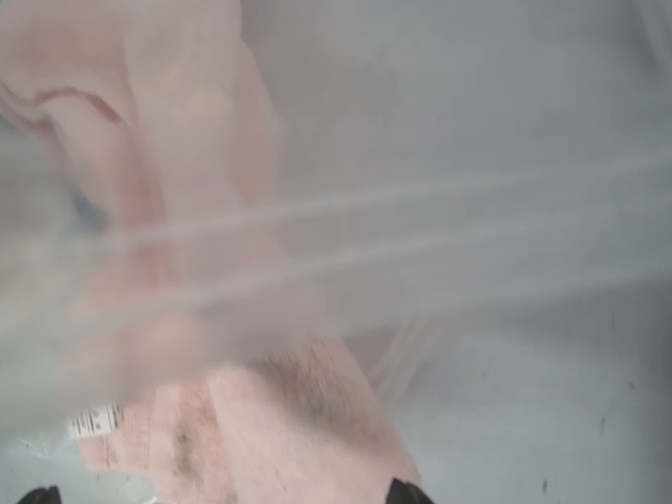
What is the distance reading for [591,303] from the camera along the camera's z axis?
20.5cm

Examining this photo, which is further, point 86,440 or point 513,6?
point 513,6

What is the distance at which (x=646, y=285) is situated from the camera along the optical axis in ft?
0.674

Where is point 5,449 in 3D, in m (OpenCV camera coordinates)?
(-0.189, 0.108, 0.201)

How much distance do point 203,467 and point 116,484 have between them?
66mm

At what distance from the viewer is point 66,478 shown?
0.651 feet

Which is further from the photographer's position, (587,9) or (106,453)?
(587,9)

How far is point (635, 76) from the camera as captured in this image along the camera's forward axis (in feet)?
0.700

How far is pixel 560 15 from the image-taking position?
21.8 centimetres

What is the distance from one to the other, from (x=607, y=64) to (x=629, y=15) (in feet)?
0.066

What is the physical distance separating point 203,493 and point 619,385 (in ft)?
0.578

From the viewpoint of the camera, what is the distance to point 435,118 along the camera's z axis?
0.215 m

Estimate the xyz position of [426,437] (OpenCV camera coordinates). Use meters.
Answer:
(0.037, 0.077, 0.200)

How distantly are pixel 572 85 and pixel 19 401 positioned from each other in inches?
12.34

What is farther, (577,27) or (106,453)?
(577,27)

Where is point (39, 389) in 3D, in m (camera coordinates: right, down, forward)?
(-0.168, 0.074, 0.204)

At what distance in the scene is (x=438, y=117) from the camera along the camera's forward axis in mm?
215

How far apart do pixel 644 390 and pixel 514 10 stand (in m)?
0.158

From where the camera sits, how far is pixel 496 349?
0.204m

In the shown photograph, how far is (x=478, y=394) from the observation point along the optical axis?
7.95 inches

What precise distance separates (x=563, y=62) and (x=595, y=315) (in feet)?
0.331
